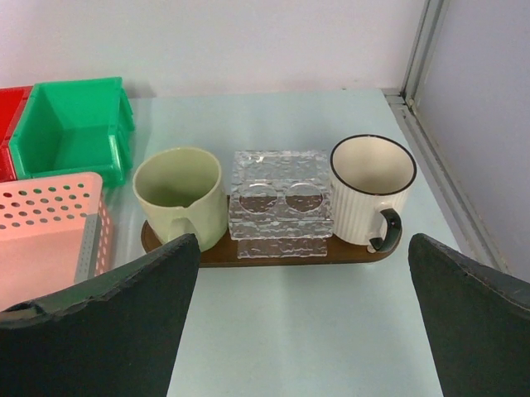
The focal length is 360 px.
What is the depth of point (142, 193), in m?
0.352
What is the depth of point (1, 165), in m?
0.509
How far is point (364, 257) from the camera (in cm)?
40.3
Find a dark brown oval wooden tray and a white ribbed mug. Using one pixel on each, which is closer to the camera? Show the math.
Dark brown oval wooden tray: pixel (208, 253), depth: about 39.5 cm
White ribbed mug: pixel (368, 206), depth: about 34.3 cm
Depths: 34.3 < 39.5
Closer to the camera: white ribbed mug
